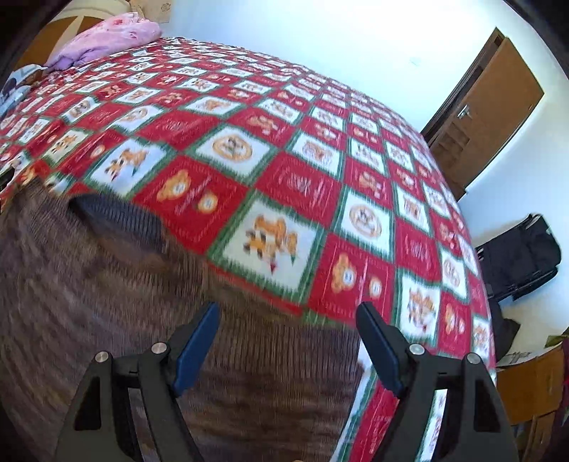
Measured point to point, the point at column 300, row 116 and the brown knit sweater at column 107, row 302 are 424 mm apart.
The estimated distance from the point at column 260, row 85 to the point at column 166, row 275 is 502 mm.
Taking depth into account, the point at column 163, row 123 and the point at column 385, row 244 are 342 mm apart.
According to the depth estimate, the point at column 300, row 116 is 377 mm from the camera.
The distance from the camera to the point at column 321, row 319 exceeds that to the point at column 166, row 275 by 42 mm.
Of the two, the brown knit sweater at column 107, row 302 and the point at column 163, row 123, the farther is the point at column 163, row 123.
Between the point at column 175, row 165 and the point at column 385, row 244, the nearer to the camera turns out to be the point at column 175, row 165.
